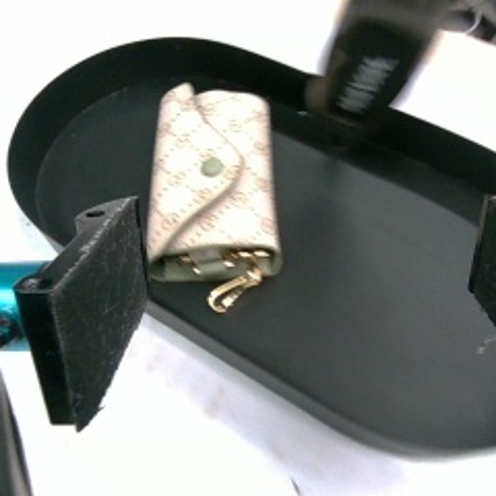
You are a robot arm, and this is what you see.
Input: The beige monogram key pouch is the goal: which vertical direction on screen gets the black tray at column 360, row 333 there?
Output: up
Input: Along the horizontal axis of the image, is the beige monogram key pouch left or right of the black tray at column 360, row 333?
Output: left
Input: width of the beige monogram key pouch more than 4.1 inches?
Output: nope
